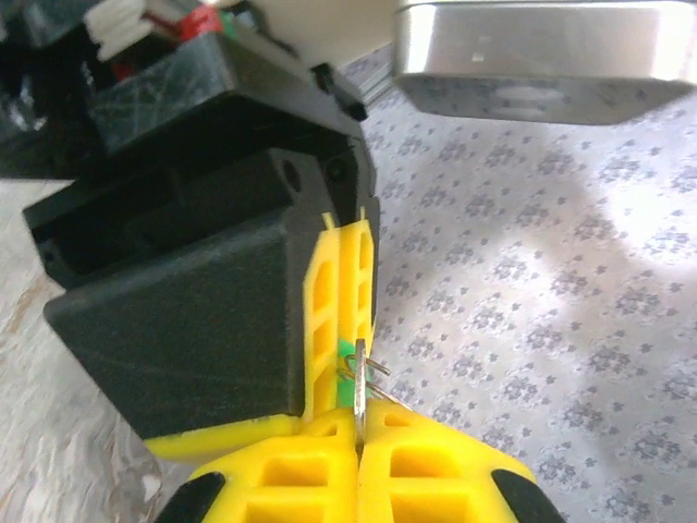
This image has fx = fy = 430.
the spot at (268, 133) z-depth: 3 inches
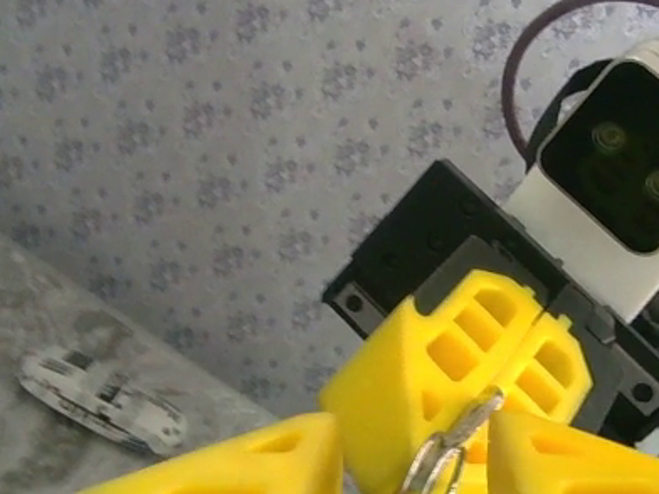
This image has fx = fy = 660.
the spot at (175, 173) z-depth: 32 inches
